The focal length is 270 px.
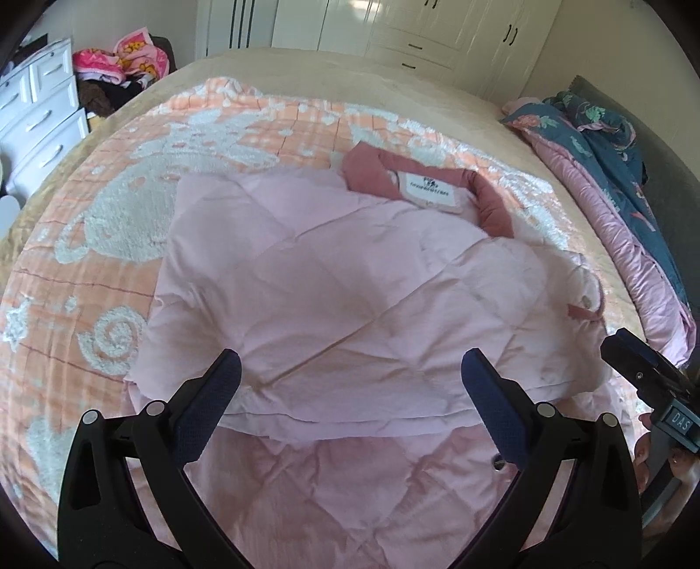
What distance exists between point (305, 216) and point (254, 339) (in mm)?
90

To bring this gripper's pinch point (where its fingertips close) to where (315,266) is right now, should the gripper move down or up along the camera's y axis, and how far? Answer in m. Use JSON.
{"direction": "up", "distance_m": 0.042}

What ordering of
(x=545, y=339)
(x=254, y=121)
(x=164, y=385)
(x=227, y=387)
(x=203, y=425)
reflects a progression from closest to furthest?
(x=203, y=425) → (x=227, y=387) → (x=164, y=385) → (x=545, y=339) → (x=254, y=121)

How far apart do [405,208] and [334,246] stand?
2.94 inches

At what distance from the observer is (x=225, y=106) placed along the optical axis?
38.4cm

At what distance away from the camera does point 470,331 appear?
155 millimetres

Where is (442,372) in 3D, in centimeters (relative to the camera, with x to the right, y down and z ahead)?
(5.2, 5.3, 13.9)

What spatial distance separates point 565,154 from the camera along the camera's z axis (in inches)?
24.93

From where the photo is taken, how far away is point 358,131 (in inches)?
16.25

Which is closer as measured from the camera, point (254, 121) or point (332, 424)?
point (332, 424)

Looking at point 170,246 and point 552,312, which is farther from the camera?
point 552,312

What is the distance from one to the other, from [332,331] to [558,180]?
3.259 feet

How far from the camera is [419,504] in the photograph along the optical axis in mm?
124

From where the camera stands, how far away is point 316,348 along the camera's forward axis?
0.136m

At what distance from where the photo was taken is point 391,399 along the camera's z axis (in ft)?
0.418

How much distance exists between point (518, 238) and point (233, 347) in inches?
13.64

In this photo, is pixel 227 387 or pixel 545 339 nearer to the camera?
pixel 227 387

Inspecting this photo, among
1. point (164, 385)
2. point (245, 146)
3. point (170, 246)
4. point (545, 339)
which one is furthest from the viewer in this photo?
point (245, 146)

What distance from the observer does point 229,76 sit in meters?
0.551

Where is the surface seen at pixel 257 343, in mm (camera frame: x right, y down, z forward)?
(-49, 34, 132)

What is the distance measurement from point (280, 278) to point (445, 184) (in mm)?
277

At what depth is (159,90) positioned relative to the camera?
0.450m

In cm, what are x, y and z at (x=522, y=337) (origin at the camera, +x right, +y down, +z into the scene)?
(12.5, 4.3, 16.4)

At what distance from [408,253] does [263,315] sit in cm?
10.1

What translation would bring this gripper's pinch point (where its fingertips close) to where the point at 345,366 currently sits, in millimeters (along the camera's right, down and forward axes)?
(-2, 10, 2)

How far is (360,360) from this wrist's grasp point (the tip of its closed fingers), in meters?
0.011

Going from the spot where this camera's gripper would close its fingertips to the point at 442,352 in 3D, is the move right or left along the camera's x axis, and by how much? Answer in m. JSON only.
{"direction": "right", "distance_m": 0.054}
